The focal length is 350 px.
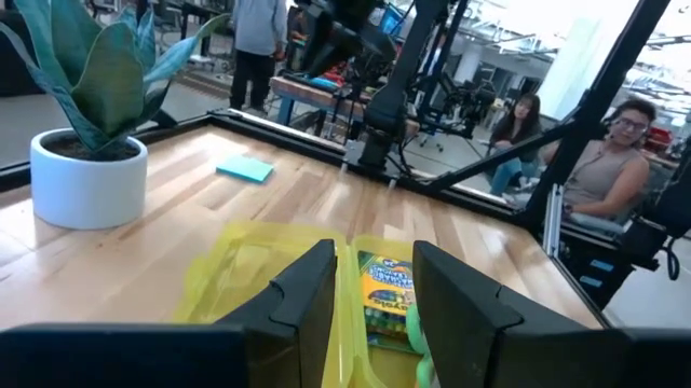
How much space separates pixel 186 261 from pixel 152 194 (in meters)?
0.141

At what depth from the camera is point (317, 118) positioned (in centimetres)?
251.4

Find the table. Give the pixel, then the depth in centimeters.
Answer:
(475, 250), 56.8 centimeters

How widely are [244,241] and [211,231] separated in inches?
1.57

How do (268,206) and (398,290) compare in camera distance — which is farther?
(268,206)

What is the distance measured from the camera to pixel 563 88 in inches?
158.91

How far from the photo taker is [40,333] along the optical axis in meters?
0.035

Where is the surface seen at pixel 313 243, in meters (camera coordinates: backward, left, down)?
(-0.441, 0.043, 0.058)

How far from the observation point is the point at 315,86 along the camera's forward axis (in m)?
1.868

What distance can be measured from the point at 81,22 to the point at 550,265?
69.0 centimetres

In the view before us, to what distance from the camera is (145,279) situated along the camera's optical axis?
303 mm

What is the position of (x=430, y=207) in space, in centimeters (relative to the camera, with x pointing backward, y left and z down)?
(-68.7, -16.1, 2.0)

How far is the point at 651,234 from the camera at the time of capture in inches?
28.37

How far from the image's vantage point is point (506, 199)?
0.802 meters

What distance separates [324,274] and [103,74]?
291mm

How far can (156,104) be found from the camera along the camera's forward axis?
0.338 m

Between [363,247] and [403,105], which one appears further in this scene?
[403,105]

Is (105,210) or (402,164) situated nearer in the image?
(105,210)
